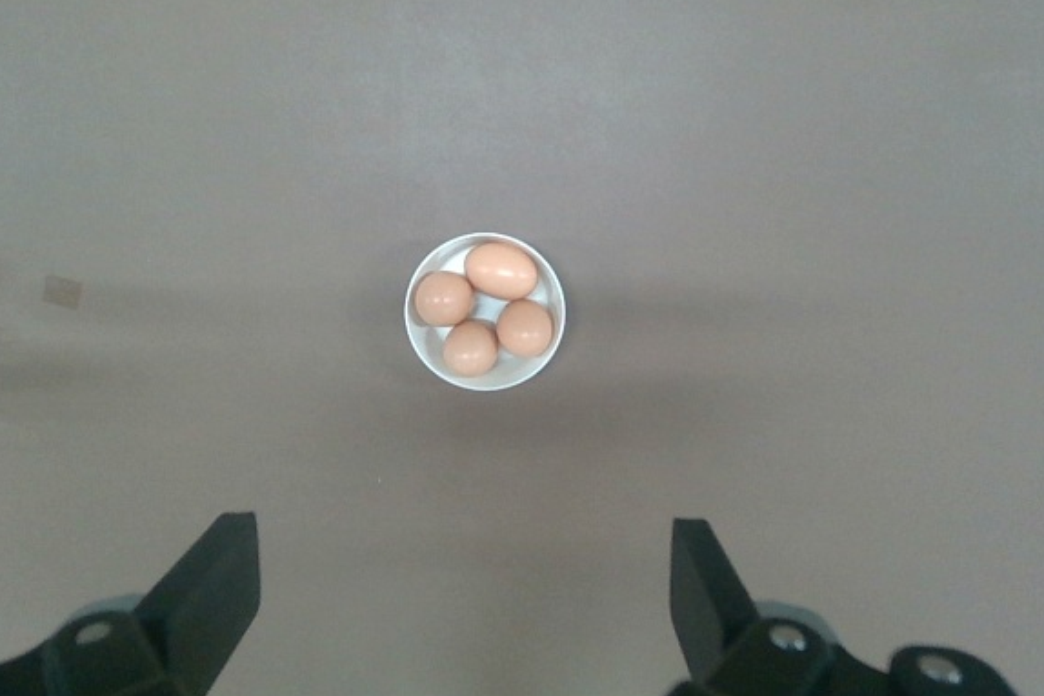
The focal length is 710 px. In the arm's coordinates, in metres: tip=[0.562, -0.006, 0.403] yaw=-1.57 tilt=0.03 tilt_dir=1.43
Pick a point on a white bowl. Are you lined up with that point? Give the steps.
White bowl: at (510, 371)
Spot straight below the gripper: (511, 302)
Error right in the picture ≈ -0.002 m
Error up in the picture ≈ -0.052 m
Picture right, in the arm's axes = (cos(yaw), sin(yaw)) = (cos(-1.57), sin(-1.57)) = (0.001, -1.000)
Picture up, in the arm's axes = (-sin(yaw), cos(yaw)) = (1.000, 0.001)
Move = error right * picture right + error up * picture up = -0.002 * (0.001, -1.000) + (-0.052) * (1.000, 0.001) = (-0.052, 0.002) m
Target = tip + move = (0.562, -0.006) + (-0.052, 0.002) = (0.510, -0.004) m
Length of the move = sqrt((-0.052)^2 + 0.002^2) = 0.052 m
Lined up (within 0.02 m)? 0.052 >= 0.02, so no
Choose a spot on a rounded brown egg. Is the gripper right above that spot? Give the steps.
Rounded brown egg: at (526, 322)
Spot straight below the gripper: (511, 302)
Error right in the picture ≈ 0.011 m
Error up in the picture ≈ -0.013 m
Picture right, in the arm's axes = (cos(yaw), sin(yaw)) = (cos(-1.57), sin(-1.57)) = (0.001, -1.000)
Picture up, in the arm's axes = (-sin(yaw), cos(yaw)) = (1.000, 0.001)
Move = error right * picture right + error up * picture up = 0.011 * (0.001, -1.000) + (-0.013) * (1.000, 0.001) = (-0.013, -0.011) m
Target = tip + move = (0.562, -0.006) + (-0.013, -0.011) = (0.549, -0.017) m
Length of the move = sqrt((-0.013)^2 + (-0.011)^2) = 0.017 m
Lined up (within 0.02 m)? 0.017 < 0.02, so yes
